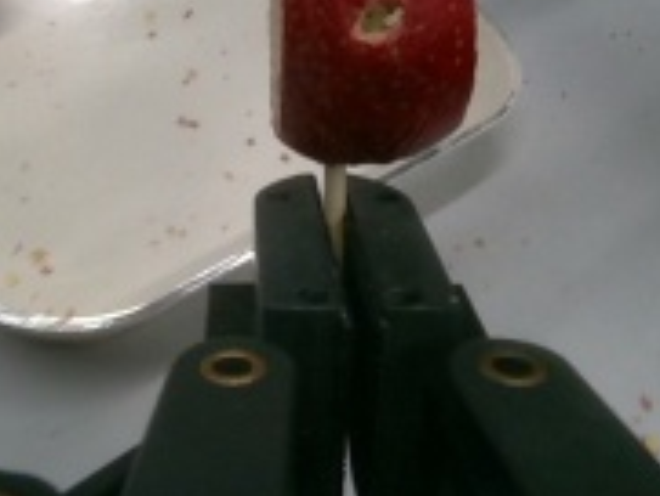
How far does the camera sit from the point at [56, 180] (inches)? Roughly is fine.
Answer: Maybe 6in.
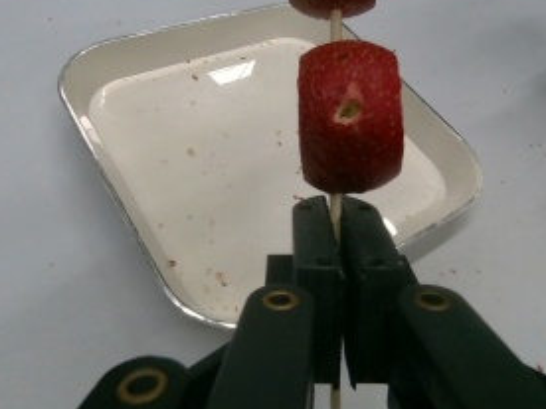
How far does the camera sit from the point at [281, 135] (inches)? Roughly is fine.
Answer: Maybe 8in.
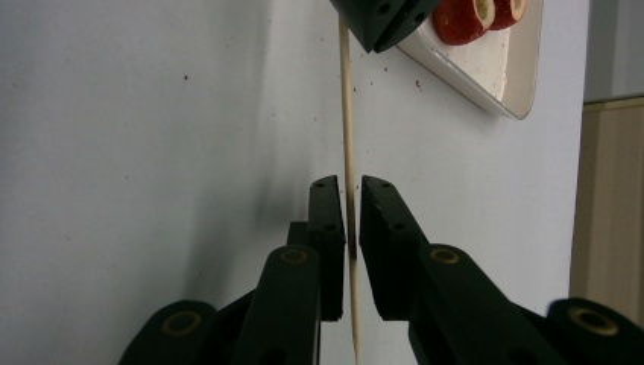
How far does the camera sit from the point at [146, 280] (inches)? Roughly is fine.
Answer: Maybe 3in.
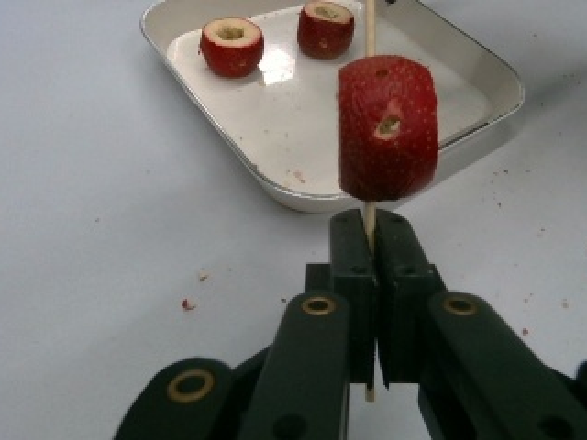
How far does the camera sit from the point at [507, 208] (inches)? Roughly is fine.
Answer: Maybe 7in.
